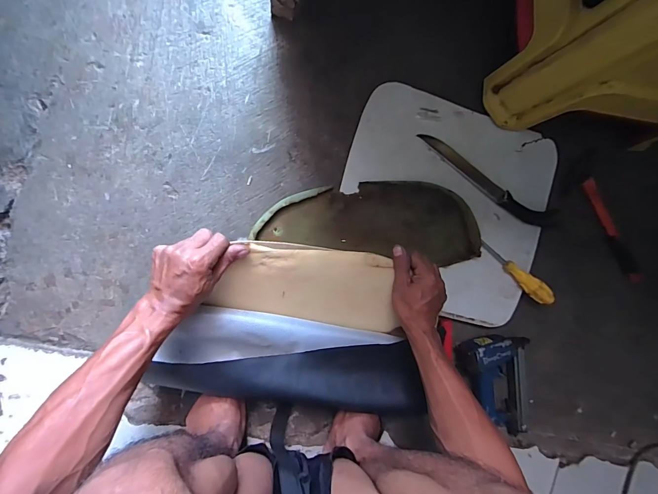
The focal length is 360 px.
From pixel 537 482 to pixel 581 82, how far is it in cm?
73.2

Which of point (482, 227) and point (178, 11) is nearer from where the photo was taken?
point (178, 11)

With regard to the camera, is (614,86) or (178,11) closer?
(614,86)

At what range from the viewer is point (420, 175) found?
0.628 metres

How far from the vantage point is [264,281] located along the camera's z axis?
52.2cm

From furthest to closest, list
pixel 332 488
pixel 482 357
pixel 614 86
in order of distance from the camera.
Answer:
pixel 482 357, pixel 614 86, pixel 332 488

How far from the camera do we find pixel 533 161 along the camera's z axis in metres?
0.649

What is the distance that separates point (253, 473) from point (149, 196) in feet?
1.374

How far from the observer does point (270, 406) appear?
0.615m

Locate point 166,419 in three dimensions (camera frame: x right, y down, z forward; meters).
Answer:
(-0.269, 0.285, 0.587)

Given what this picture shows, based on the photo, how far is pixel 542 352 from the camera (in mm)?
723

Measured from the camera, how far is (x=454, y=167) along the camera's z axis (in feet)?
2.072

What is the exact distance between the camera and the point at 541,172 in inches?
25.71

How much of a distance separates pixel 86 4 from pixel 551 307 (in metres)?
0.953

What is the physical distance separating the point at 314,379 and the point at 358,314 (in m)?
0.125

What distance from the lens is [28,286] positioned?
1.764ft

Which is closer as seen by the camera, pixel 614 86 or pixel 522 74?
pixel 614 86

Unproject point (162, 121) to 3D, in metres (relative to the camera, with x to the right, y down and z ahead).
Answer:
(-0.259, -0.196, 0.554)

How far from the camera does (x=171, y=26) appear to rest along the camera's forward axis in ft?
1.796

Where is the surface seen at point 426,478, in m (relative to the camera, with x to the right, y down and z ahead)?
(0.093, 0.222, 0.340)

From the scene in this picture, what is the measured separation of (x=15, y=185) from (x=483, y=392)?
832 mm

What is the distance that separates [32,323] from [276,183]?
43.2cm

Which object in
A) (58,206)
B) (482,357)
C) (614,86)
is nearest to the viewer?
(614,86)
